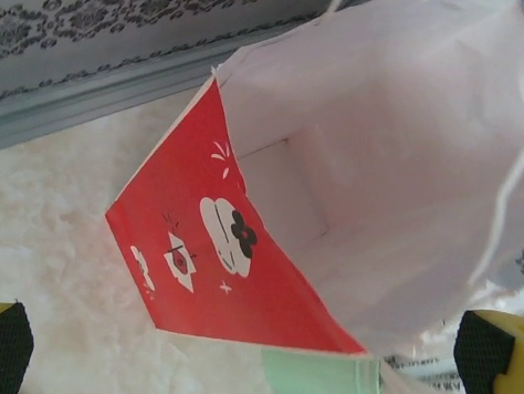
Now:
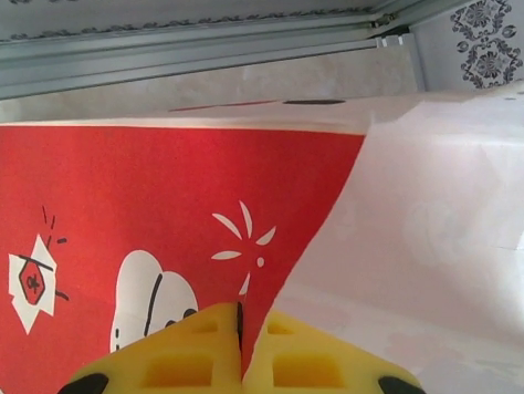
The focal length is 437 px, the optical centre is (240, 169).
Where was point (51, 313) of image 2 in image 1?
moved
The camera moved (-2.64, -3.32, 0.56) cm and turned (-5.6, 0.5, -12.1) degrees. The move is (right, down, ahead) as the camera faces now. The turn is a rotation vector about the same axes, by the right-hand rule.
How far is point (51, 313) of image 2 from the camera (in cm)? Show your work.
In image 1: it moved, so can't triangulate
Estimated depth ≈ 15.7 cm
